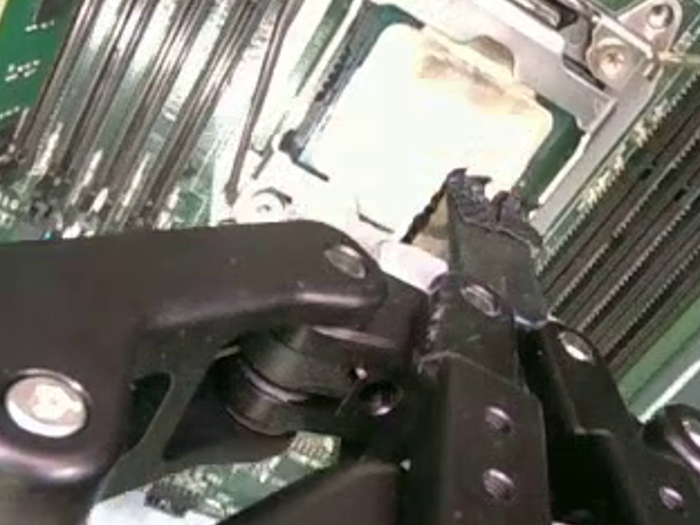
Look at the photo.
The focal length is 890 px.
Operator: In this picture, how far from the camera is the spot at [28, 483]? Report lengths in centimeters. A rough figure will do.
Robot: approximately 7 centimeters
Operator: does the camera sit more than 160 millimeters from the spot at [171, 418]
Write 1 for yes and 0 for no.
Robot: 0
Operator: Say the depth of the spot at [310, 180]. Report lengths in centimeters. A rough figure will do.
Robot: approximately 20 centimeters
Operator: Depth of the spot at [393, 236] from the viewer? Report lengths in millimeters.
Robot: approximately 210 millimeters
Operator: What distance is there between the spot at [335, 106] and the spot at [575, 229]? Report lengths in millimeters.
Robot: approximately 66 millimeters
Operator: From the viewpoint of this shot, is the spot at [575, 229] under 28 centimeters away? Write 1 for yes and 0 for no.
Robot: 1
